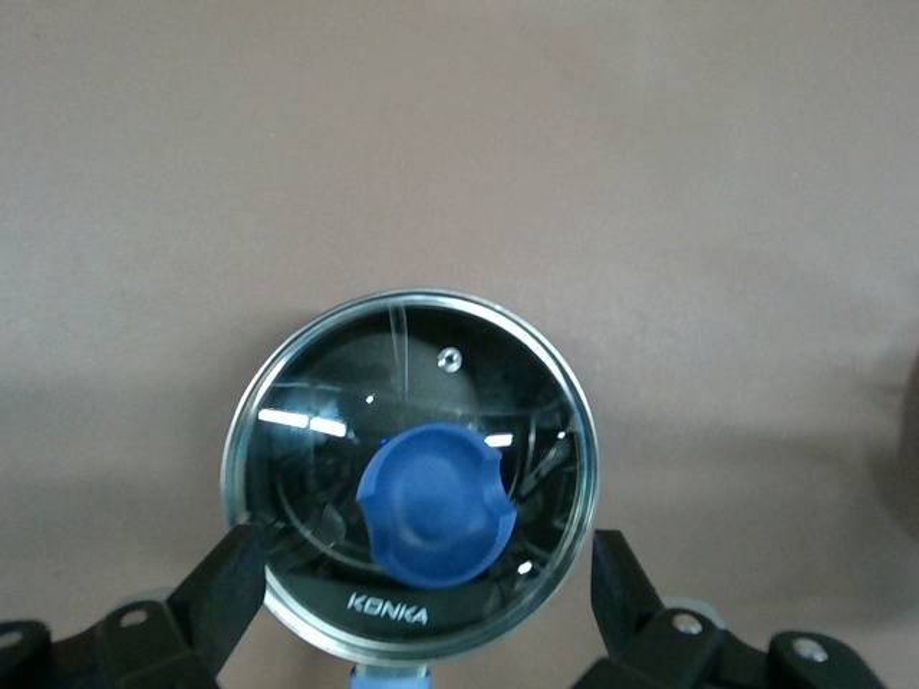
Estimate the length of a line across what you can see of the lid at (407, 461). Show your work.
True size ~ 16.6 cm
Endpoints: (341, 306), (485, 643)
Apparent size = sqrt((485 - 341)**2 + (643 - 306)**2) = 366 px
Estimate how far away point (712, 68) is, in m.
0.386
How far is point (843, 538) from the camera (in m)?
0.396
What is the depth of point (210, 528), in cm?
31.2
